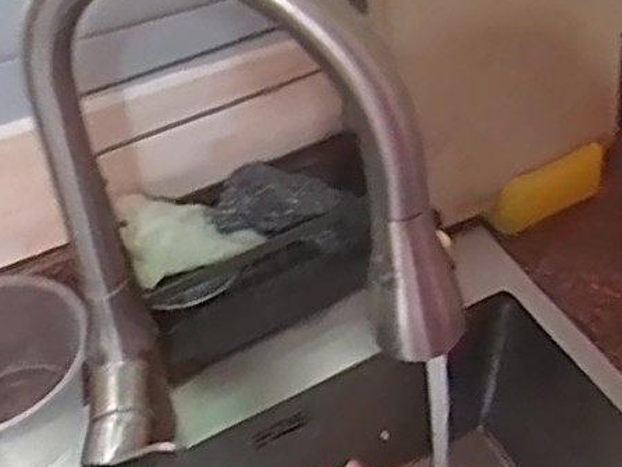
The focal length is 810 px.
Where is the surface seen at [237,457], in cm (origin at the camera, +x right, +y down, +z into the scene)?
(-6.9, 21.0, 79.0)

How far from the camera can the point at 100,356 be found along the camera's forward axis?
1.834 ft

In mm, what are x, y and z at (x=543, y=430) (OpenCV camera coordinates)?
(223, 186, 785)

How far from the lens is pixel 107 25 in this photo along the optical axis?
1.913 feet

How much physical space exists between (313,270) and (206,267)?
0.090 metres

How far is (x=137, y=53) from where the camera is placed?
598mm

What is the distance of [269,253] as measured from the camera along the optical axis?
0.670m

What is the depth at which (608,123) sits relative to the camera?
809 millimetres

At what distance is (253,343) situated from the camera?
0.708 metres

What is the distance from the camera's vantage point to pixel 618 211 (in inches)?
30.78

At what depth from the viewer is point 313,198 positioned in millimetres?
656

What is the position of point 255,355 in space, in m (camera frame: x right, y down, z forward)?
(-0.047, 0.103, 0.708)

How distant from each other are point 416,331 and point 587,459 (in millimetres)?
434

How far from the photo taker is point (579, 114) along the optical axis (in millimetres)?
787
